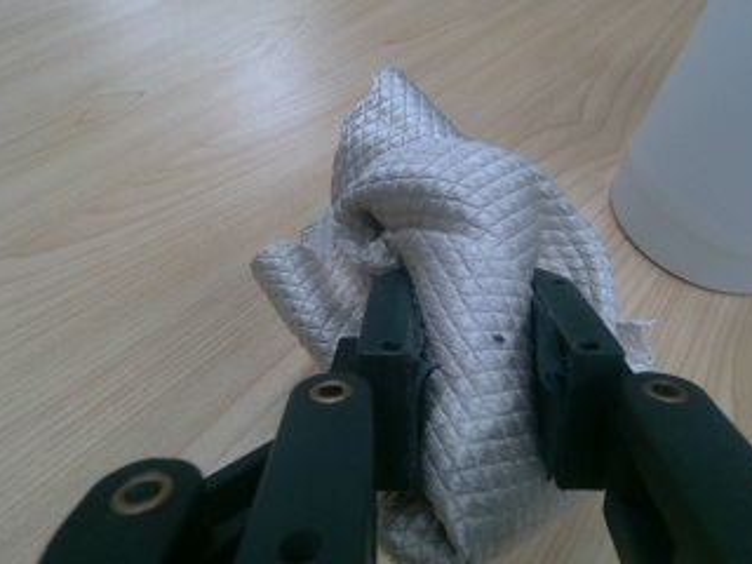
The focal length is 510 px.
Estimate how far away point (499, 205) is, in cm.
9.5
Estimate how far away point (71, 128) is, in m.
0.224
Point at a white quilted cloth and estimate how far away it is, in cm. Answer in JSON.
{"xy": [447, 205], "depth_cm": 9.3}
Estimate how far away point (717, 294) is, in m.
0.200
